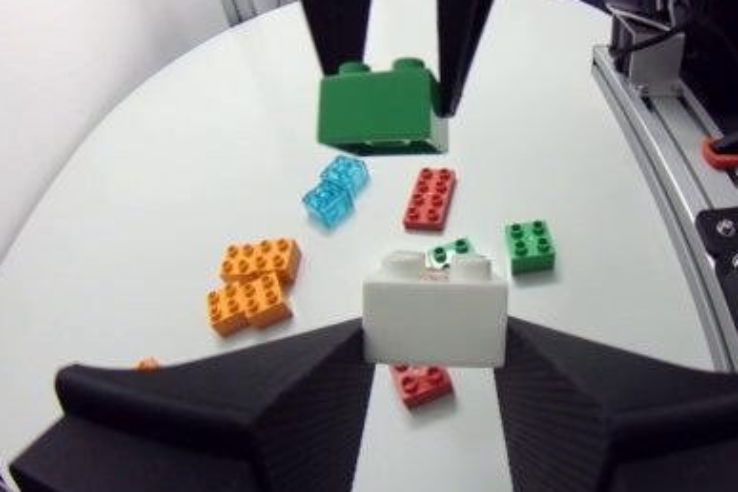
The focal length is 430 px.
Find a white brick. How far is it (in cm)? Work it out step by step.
Pixel: (435, 311)
Edge pixels: (363, 308), (508, 308)
Apparent size = 508 - 363 = 145 px
Actual size ≈ 3.3 cm
Depth = focal length · actual size / apparent size = 430 · 3.3 / 145 = 9.8 cm
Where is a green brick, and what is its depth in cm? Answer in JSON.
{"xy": [384, 105], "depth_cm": 10.8}
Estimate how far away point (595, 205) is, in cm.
33.7
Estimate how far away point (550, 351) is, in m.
0.07
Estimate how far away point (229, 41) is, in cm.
79.7
